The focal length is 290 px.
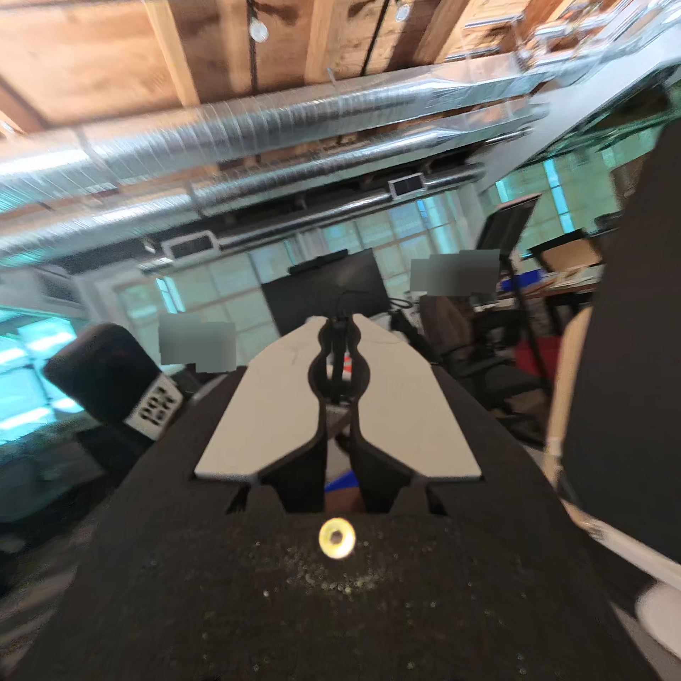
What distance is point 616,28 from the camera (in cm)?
314.5

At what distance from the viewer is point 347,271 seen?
4079 millimetres

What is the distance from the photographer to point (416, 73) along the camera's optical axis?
2774mm

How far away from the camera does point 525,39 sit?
313.1 cm

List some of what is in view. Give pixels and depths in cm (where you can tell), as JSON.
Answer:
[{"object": "cable", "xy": [336, 365]}, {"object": "dark monitor", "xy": [331, 280], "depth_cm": 404.0}]

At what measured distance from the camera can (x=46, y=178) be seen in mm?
2140

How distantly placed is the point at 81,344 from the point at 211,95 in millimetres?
3590

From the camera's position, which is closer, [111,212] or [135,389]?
[135,389]

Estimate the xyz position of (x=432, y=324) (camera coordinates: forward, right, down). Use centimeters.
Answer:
(290.9, 94.1, -16.4)

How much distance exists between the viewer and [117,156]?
86.09 inches

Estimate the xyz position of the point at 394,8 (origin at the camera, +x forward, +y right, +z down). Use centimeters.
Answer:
(252.9, 47.6, -294.0)

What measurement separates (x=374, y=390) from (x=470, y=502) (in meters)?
0.04

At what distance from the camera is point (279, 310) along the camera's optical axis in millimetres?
3908

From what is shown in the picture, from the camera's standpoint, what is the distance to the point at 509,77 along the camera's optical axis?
3.10 metres

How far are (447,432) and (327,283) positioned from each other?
404.9 cm

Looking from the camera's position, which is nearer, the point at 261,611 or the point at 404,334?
the point at 261,611

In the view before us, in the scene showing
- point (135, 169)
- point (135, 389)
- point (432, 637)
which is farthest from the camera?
point (135, 169)

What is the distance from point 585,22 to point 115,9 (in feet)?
14.44
